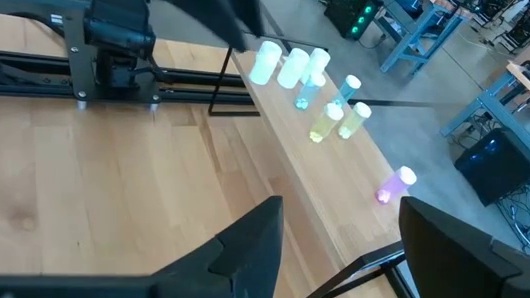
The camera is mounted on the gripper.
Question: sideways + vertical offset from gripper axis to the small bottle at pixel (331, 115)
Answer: 0.9in right, 1.7in down

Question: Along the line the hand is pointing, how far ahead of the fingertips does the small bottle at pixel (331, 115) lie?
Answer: approximately 13.7in

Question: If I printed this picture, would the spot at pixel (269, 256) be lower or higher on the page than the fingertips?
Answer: lower

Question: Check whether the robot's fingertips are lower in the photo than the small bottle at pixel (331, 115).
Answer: yes

